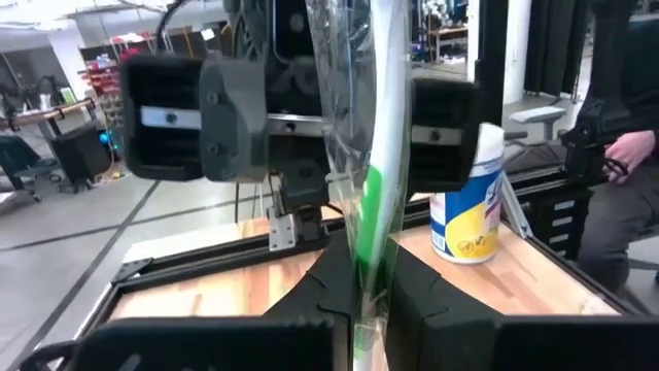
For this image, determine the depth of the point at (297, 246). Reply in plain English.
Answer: From the lens, the point at (297, 246) is about 0.68 m away.
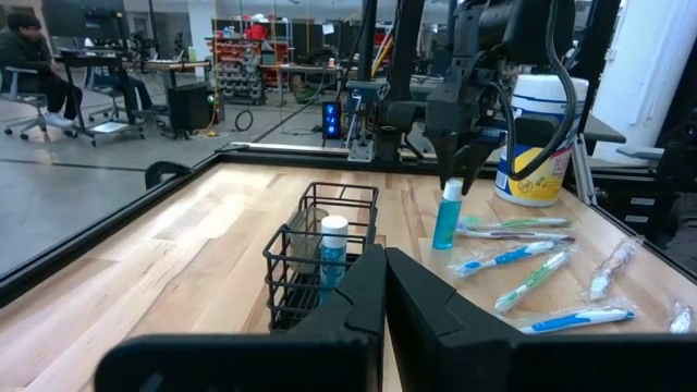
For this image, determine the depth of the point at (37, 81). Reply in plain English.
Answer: From the lens, the point at (37, 81) is about 3.34 m away.
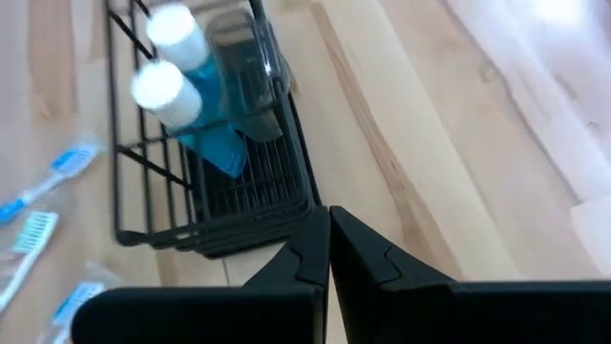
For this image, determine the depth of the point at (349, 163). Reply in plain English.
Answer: From the lens, the point at (349, 163) is about 0.22 m away.
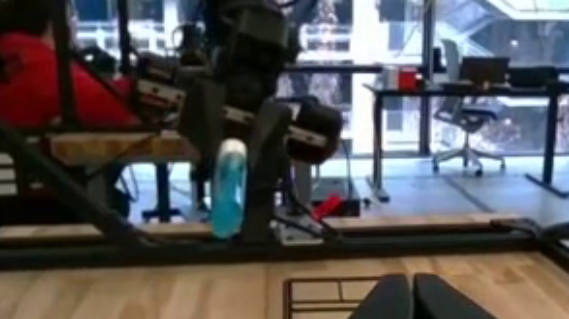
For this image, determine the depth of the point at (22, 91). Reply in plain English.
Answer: From the lens, the point at (22, 91) is about 1.92 m away.
